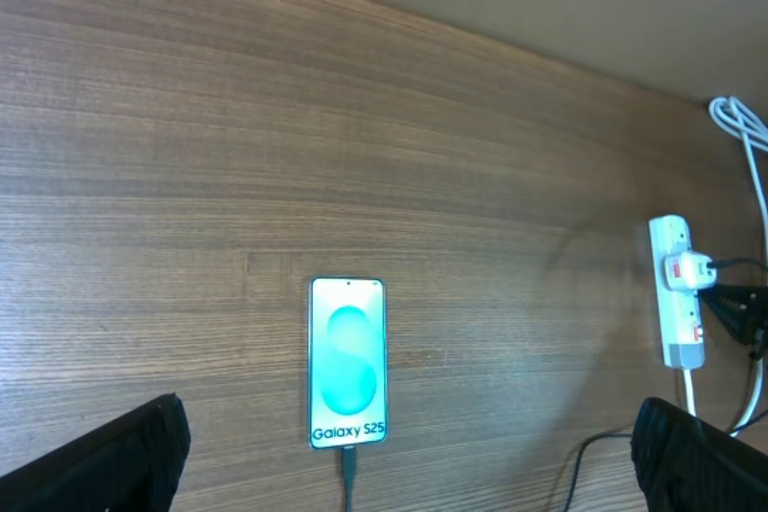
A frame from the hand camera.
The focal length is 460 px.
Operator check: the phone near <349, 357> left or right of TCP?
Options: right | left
left
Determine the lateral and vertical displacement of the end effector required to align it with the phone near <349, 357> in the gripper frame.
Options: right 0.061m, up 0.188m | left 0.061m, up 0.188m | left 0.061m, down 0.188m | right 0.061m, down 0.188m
left 0.061m, down 0.188m
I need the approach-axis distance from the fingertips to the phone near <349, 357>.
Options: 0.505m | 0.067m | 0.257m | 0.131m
0.257m
